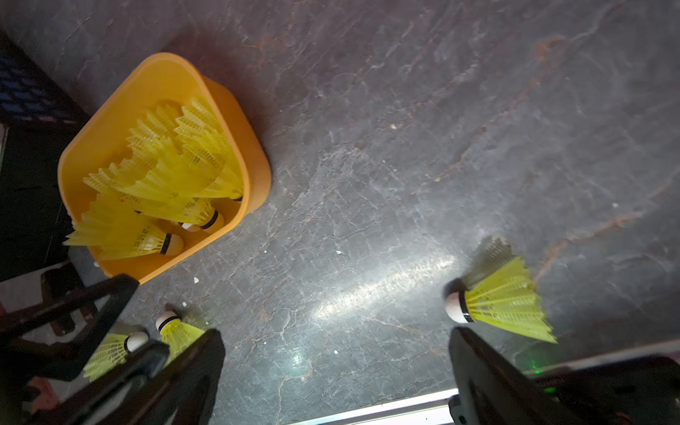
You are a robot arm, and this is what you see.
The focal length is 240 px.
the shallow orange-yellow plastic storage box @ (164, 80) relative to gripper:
left by 17.3 centimetres / up by 8.8 centimetres / forward by 20.1 centimetres
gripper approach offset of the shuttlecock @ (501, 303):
8.4 centimetres
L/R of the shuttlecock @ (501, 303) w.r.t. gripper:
right
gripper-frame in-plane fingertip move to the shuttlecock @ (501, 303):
right by 13.8 centimetres / down by 6.8 centimetres
